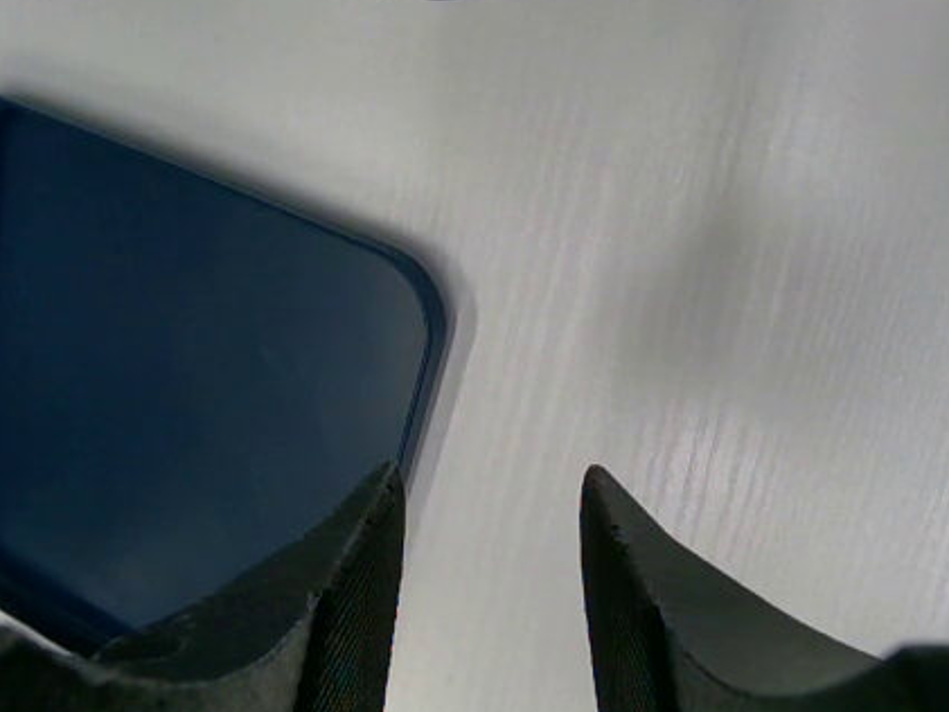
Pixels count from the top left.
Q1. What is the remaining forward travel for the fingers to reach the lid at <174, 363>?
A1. ~10.2 cm.

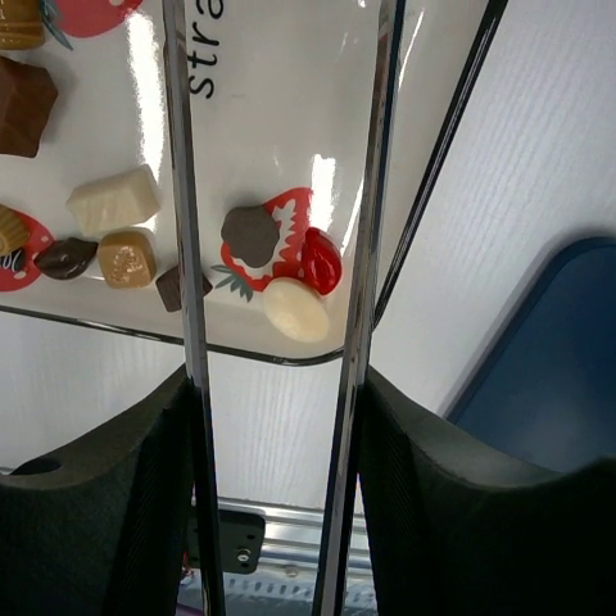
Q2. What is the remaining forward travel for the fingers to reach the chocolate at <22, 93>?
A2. ~10.6 cm.

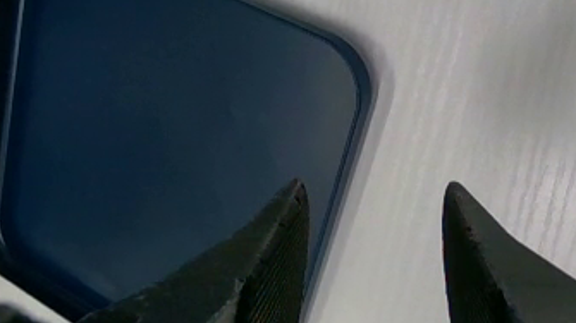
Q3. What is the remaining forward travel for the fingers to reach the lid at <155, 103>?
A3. ~10.9 cm.

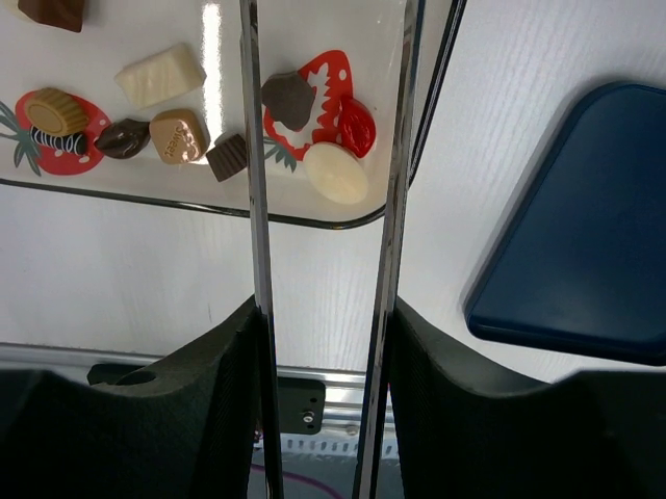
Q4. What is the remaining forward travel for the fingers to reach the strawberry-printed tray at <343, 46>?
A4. ~12.0 cm.

